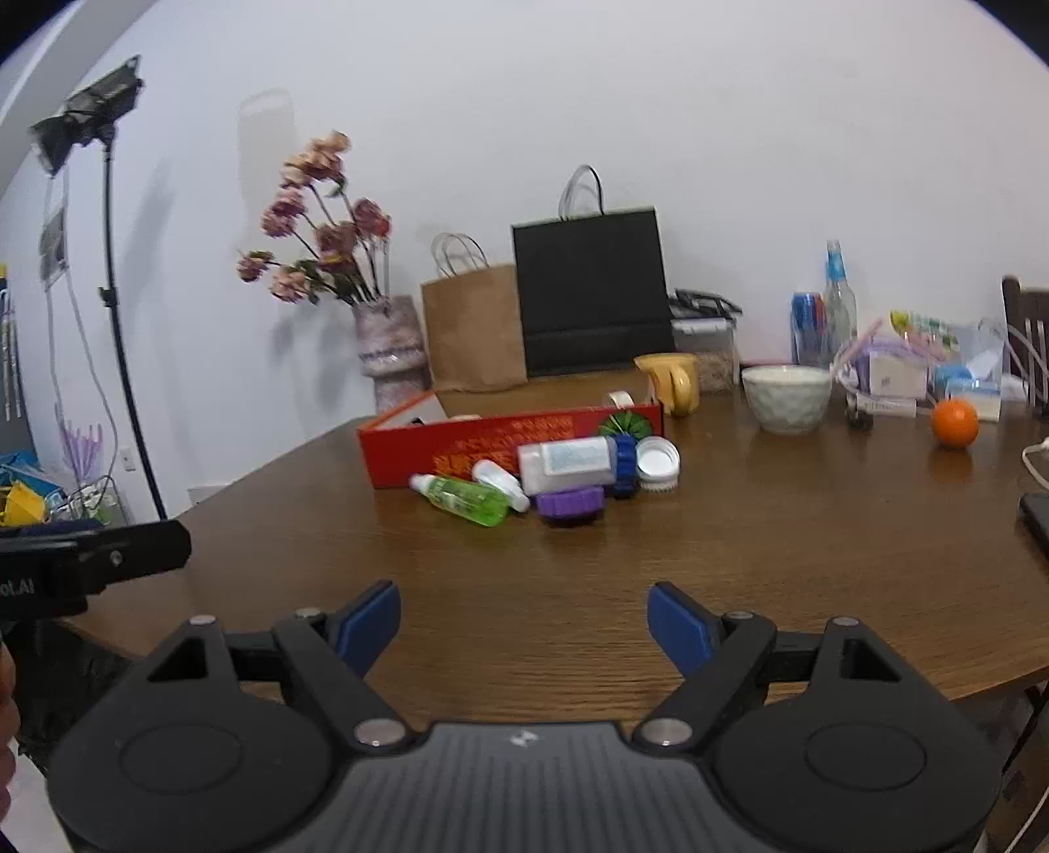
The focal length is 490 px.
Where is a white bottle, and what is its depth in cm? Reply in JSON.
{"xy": [555, 466], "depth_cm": 41.0}
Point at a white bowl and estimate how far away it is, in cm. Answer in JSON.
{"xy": [788, 398], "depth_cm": 50.4}
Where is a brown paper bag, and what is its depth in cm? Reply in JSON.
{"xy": [471, 309], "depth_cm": 88.4}
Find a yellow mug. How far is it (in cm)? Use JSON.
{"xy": [675, 371], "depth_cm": 64.2}
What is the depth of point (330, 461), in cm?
70.4
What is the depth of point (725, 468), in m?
0.463
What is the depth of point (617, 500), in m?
0.428
